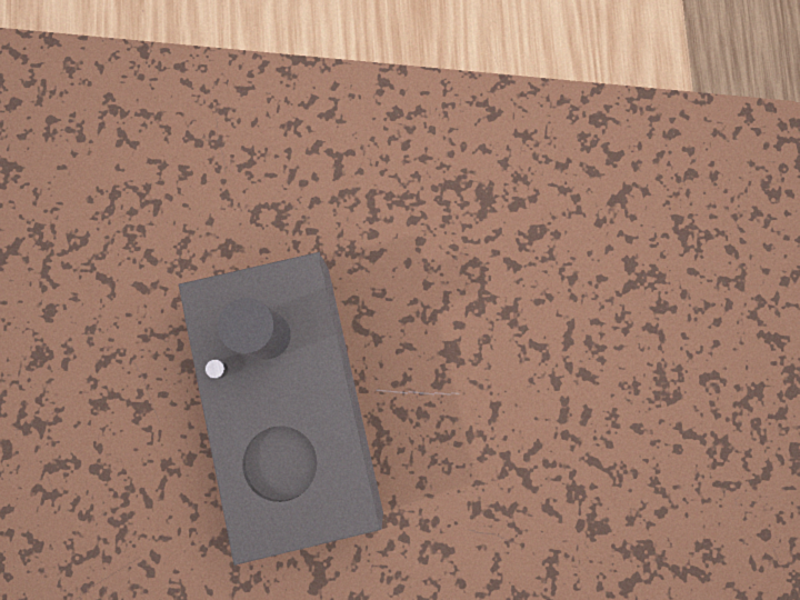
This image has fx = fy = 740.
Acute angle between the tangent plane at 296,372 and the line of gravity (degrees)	90°
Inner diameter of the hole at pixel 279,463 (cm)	2.6 centimeters
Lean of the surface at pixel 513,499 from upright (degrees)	90°
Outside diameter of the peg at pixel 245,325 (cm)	1.7 centimeters
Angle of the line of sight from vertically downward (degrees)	7°
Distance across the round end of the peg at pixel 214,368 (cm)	0.6 centimeters
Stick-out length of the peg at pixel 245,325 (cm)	3.8 centimeters
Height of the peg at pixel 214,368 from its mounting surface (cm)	0.7 centimeters
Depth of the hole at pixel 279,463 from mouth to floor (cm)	0.5 centimeters
